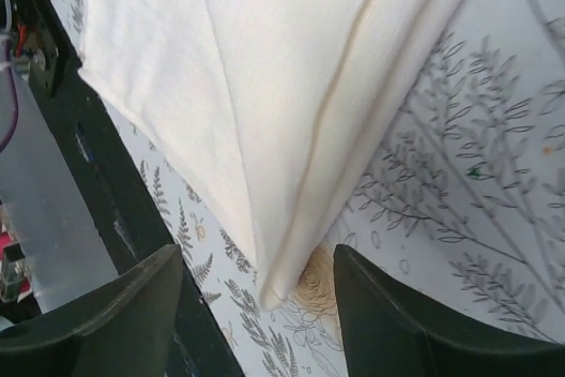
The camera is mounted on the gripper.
The cloth @ (265, 59): how far in front of the fingers, along the direction the hand points?
1. 0.09m
2. 0.44m
3. 0.20m
4. 0.04m
Answer:
1
